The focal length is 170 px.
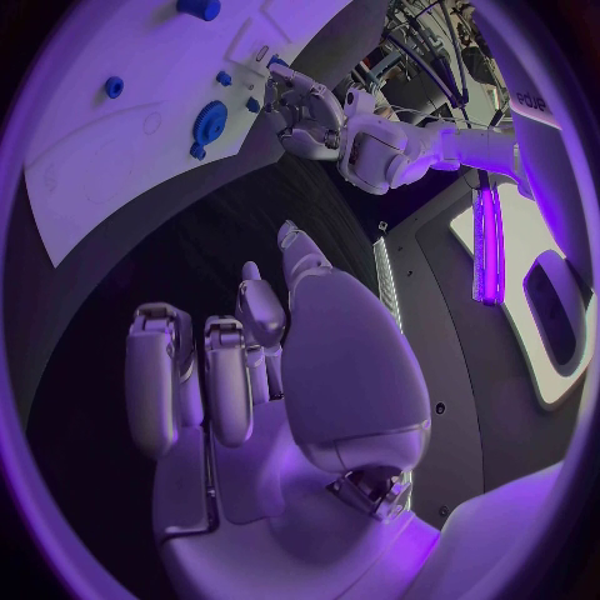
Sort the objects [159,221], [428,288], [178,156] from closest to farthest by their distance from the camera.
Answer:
1. [178,156]
2. [159,221]
3. [428,288]

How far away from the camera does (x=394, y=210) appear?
7.471ft

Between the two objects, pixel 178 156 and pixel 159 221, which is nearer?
pixel 178 156

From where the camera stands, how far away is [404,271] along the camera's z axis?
178.0cm

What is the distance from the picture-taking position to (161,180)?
0.186 m

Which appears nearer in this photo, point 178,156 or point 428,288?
point 178,156

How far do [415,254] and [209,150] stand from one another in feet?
7.379

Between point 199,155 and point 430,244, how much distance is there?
2.313 metres

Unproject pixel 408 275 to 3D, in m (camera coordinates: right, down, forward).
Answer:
(1.323, -0.227, 1.712)

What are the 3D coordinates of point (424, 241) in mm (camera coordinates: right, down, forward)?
(1630, -585, 1715)

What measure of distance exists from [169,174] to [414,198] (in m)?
2.958

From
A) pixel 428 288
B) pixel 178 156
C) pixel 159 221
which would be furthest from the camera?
pixel 428 288

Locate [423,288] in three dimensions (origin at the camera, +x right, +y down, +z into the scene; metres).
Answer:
(1.333, -0.097, 1.462)

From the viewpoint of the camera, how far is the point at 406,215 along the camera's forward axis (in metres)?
2.230

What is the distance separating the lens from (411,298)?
60.29 inches

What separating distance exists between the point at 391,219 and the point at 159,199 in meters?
2.949

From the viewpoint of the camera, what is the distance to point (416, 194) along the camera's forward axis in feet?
6.540

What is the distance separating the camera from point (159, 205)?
230mm

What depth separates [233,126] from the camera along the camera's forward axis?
244 mm

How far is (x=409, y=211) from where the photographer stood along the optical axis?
7.134 ft

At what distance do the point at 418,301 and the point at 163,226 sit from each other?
192.6 cm

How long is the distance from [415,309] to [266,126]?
172.4cm
